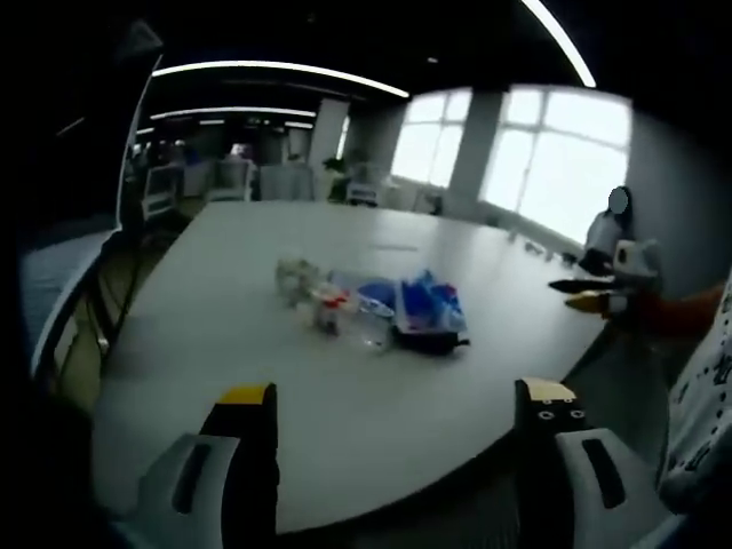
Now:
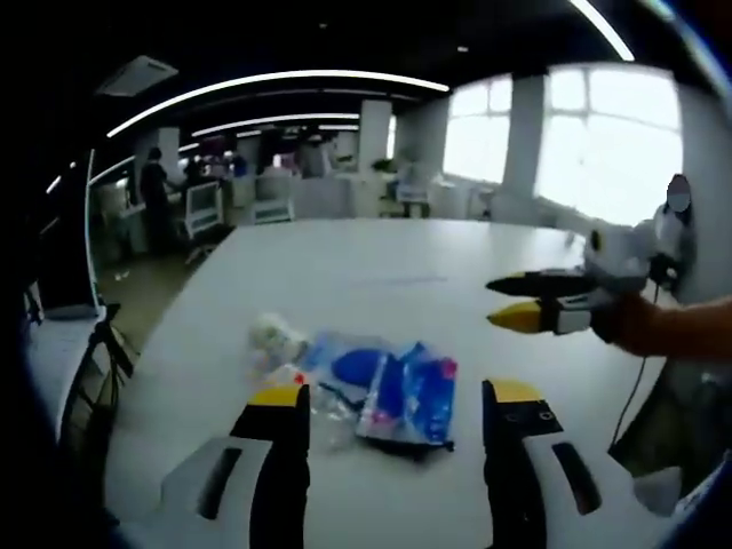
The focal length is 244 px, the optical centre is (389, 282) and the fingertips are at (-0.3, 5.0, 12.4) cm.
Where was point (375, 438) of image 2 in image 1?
[414, 334]
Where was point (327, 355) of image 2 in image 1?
[347, 287]
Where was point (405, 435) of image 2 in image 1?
[439, 329]
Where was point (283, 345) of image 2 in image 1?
[316, 273]
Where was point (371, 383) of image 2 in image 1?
[394, 301]
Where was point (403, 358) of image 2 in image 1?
[415, 282]
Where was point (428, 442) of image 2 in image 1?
[456, 332]
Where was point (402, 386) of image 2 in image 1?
[425, 295]
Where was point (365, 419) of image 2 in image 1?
[400, 322]
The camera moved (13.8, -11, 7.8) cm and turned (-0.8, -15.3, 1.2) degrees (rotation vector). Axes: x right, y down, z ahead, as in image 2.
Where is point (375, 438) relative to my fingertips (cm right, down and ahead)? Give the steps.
In image 1: (414, 334)
Lens distortion: significant, but it mostly cancels in the depth
Without the rotation = (414, 334) rotated by (0.8, 15.3, -1.2) degrees = (484, 333)
Disparity in x = 484 - 375 = 109 px
Pixels from centre = 484 - 389 = 95 px
Depth = (focal length * move right - pixels from centre * move ahead) / disparity = (244 * 13.8 - 95 * 7.8) / 109 = (3367.2 - 741) / 109 = 2626.2 / 109 = 24.1 cm
Right of the camera ≈ -1.6 cm
Down from the camera ≈ 18.2 cm
From the fingertips = (right, down, depth) - fingertips = (-1.6, 18.2, 24.1) - (-0.3, 5.0, 12.4) = (-1.3, 13.2, 11.7) cm
Between the fingers? no
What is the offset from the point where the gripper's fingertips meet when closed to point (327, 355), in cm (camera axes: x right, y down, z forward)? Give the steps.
In image 1: (347, 287)
Lens distortion: small
Without the rotation = (347, 287) rotated by (0.8, 15.3, -1.2) degrees = (413, 284)
Disparity in x = 413 - 327 = 86 px
Pixels from centre = 413 - 389 = 24 px
Depth = (focal length * move right - pixels from centre * move ahead) / disparity = (244 * 13.8 - 24 * 7.8) / 86 = (3367.2 - 187.2) / 86 = 3180 / 86 = 37.0 cm
Right of the camera ≈ -9.9 cm
Down from the camera ≈ 11.7 cm
From the fingertips = (right, down, depth) - fingertips = (-9.9, 11.7, 37.0) - (-0.3, 5.0, 12.4) = (-9.6, 6.7, 24.6) cm
Between the fingers? no
